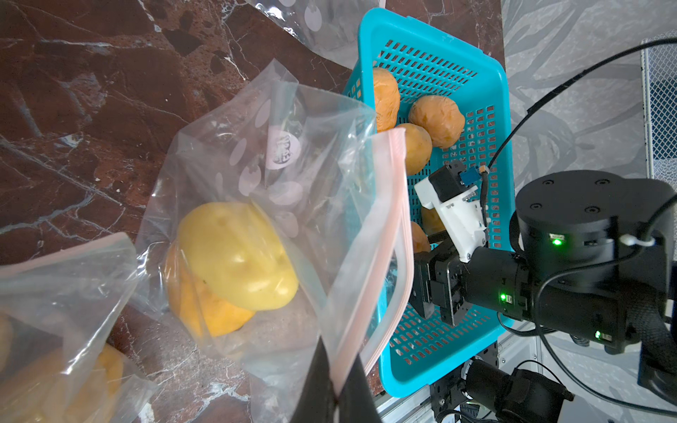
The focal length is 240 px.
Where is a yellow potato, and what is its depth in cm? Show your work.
Pixel: (433, 113)
Edge pixels: (419, 98), (458, 139)
Apparent size = sqrt((458 - 419)**2 + (139 - 98)**2) = 57 px
Physical size ~ 8.4 cm
Depth = focal length * physical size / apparent size = 240 * 8.4 / 57 = 35.4 cm
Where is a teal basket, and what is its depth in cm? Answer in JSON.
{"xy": [435, 65], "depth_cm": 30.0}
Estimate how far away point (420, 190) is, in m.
0.26
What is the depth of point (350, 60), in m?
0.33
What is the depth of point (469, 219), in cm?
24.0
